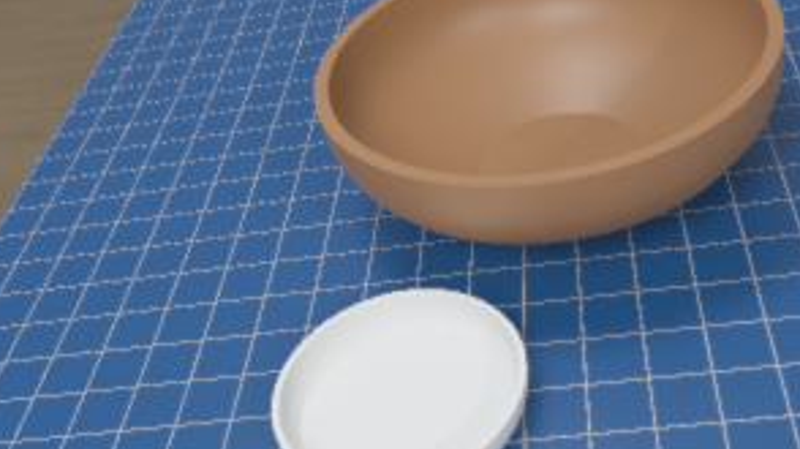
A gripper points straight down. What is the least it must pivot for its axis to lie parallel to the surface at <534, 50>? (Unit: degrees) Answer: 54 degrees
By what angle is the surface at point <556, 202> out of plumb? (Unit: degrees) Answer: 5 degrees
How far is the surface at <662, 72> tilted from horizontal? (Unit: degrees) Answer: 31 degrees
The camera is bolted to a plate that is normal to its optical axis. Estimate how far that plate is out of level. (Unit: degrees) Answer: 53 degrees
